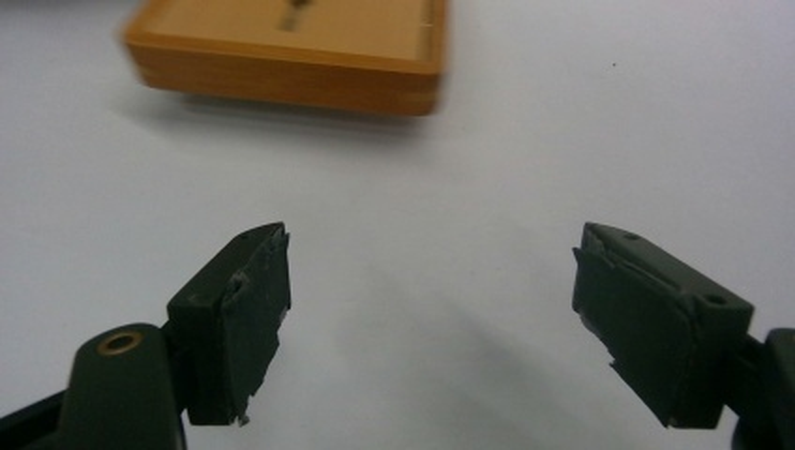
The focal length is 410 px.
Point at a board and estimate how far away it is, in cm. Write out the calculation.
Location: (289, 57)
Edges: (130, 58), (443, 58)
Span in pixels = 443 − 130 = 313 px
Actual span ≈ 12.0 cm
Distance from the camera = focal length × actual span / span in pixels = 410 × 12.0 / 313 = 15.7 cm
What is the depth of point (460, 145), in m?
0.175
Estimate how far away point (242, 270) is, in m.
0.072
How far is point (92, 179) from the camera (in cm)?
15.2
